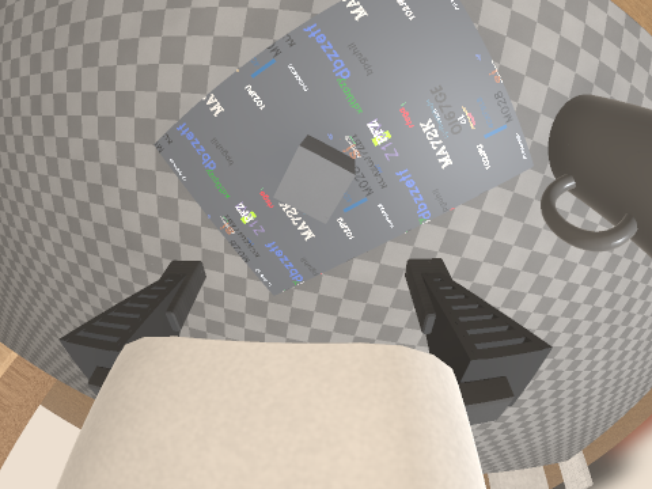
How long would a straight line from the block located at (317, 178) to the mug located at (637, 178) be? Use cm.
15.6 centimeters

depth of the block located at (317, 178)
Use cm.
14.4 centimeters

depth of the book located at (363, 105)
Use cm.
15.1 centimeters

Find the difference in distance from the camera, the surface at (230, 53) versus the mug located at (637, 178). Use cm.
7.0 centimeters

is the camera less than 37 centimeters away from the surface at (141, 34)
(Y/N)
Y

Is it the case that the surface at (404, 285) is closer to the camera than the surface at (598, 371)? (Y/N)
Y

